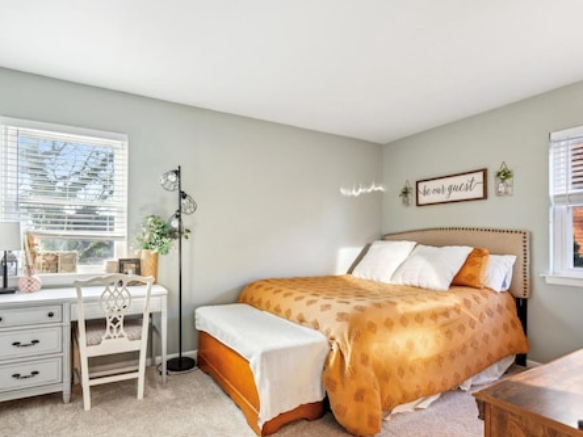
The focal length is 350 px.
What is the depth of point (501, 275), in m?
3.17
